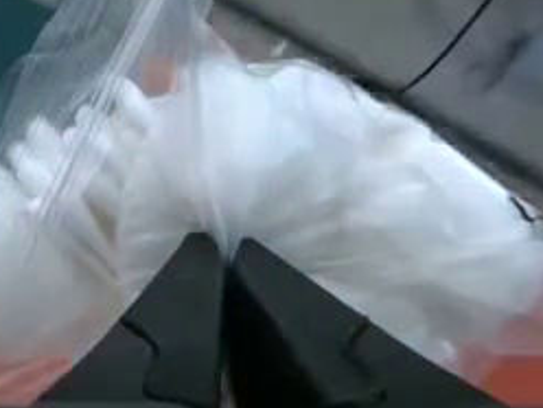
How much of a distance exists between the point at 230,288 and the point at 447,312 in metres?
0.048

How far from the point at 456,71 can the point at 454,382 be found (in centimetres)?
179.8

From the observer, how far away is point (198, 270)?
0.300 ft

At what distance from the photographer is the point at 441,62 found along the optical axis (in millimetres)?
1789

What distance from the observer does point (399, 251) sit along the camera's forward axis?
0.119 m

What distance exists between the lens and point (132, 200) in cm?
11.2

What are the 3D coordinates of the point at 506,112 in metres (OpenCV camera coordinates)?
(0.532, -0.214, 1.747)

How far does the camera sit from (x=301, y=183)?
0.377 ft

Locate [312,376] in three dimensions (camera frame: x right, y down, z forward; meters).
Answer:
(0.003, 0.015, 0.068)

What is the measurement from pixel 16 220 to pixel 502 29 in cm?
199.0

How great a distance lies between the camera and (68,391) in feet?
0.201

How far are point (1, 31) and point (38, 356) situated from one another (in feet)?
0.567

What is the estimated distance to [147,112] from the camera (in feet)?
0.380

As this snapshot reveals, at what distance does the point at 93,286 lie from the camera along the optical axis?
0.380ft

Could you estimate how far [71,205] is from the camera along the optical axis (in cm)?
11.3

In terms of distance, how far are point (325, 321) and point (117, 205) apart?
48 mm

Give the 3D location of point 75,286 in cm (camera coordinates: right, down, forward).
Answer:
(-3.3, 1.4, 11.6)

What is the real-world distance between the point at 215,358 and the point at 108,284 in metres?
0.051
